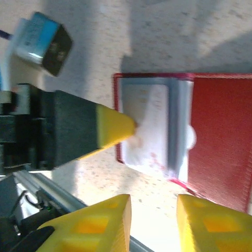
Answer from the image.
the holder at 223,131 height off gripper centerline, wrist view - up 0.004 m
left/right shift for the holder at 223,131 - right 0.051 m
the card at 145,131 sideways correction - left 0.007 m
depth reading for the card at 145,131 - 0.197 m
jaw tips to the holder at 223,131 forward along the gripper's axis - 0.065 m
